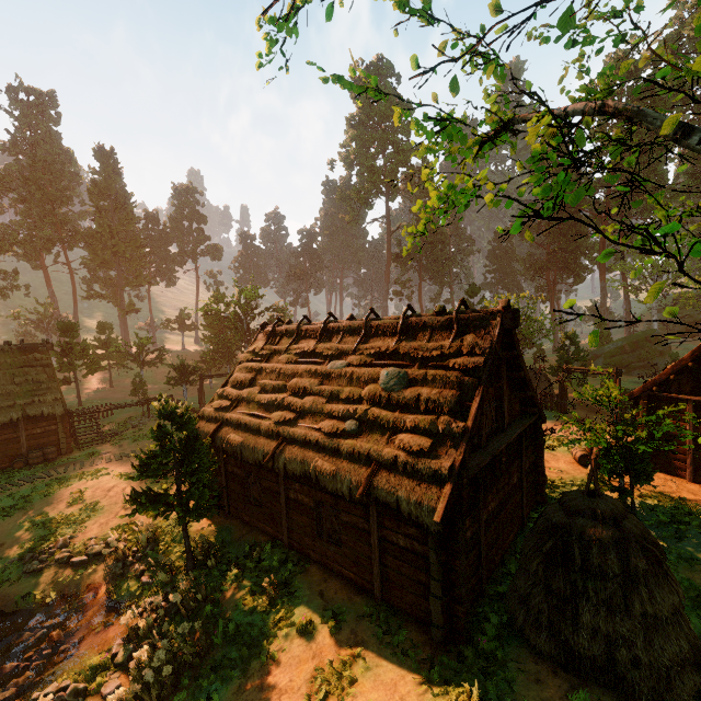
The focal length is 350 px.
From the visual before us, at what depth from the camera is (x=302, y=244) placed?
71688 millimetres

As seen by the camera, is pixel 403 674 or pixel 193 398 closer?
pixel 403 674

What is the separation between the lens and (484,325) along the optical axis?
34.8 ft

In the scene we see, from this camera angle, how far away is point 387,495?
870cm

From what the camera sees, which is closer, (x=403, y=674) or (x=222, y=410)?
(x=403, y=674)

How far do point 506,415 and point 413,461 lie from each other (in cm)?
504

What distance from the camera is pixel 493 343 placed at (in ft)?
33.0

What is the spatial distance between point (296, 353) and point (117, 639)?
10.9 m

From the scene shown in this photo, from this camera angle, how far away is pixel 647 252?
10.1 feet

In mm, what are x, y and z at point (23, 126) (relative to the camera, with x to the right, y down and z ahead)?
(-49905, -34190, 53500)

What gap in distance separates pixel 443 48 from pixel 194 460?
503 inches

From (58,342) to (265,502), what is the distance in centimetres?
3468

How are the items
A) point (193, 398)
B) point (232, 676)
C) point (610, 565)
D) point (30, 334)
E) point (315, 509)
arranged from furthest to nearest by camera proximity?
1. point (30, 334)
2. point (193, 398)
3. point (315, 509)
4. point (232, 676)
5. point (610, 565)

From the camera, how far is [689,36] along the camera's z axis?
159 feet

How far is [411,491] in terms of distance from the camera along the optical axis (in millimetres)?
8359

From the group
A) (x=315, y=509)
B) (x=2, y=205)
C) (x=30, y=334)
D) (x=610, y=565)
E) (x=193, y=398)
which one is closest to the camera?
(x=610, y=565)

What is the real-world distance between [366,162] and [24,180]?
169ft

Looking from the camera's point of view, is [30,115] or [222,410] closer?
[222,410]

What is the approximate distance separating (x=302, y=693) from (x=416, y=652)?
264 cm

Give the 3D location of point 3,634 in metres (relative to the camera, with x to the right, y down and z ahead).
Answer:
(-11.16, 9.15, 11.28)

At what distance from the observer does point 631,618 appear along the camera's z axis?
6.41 meters

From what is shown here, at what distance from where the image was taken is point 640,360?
39.9 m

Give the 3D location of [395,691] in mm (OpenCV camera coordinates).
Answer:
(907, 6810, 6996)
